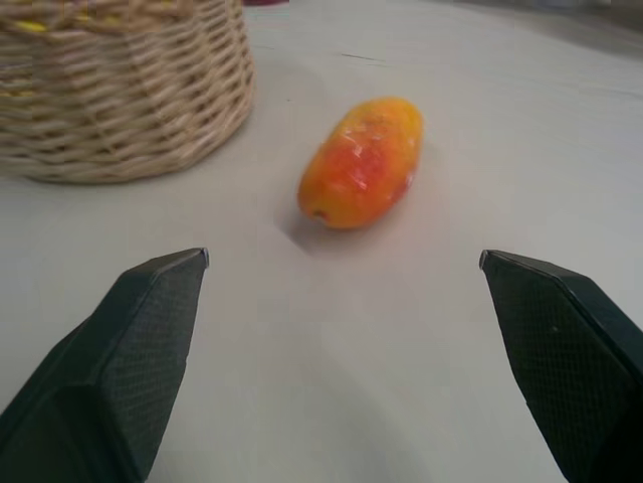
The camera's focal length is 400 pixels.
Q1. Pixel (297,405) is how far from the camera?
A1. Close to 6.1 inches.

Q2. What's the range from the camera to pixel (515,374)?
A2. It's 3.3 inches away.

Q3. How far from pixel (374,227) is pixel (515,374)?
A3. Approximately 5.7 inches.

Q4. Between pixel (48,24) and pixel (414,129), which is further from where the shot was taken?
A4. Pixel (414,129) lies farther out.

